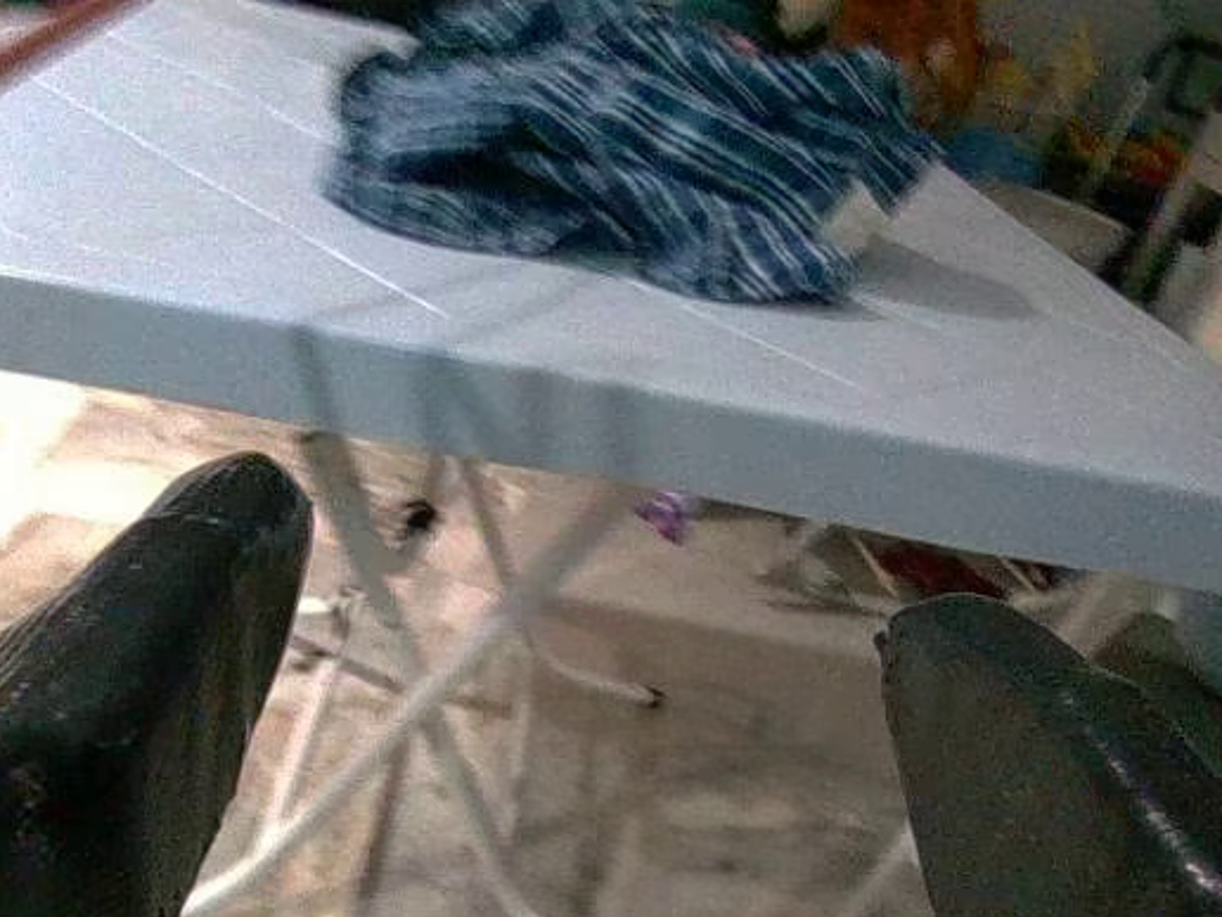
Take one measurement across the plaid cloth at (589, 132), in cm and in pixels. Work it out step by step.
Physical size: about 28.9 cm
Opposite edges: (345, 83), (900, 195)
Size in pixels = sqrt((900 - 345)^2 + (195 - 83)^2) = 566 px
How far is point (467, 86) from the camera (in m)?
0.434
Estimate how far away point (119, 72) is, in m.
0.611
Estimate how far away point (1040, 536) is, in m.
0.363
